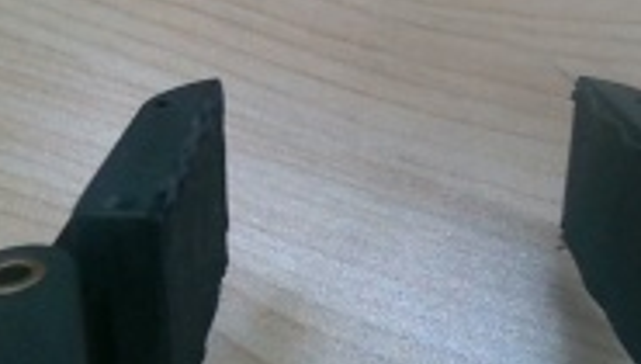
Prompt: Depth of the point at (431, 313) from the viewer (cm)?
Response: 12 centimeters

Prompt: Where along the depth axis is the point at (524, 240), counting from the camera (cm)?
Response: 12 centimeters

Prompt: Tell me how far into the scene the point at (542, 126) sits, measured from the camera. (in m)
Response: 0.13 meters

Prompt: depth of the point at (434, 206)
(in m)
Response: 0.12 meters

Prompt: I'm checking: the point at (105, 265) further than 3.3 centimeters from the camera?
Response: yep

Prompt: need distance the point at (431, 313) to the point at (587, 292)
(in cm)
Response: 2 centimeters

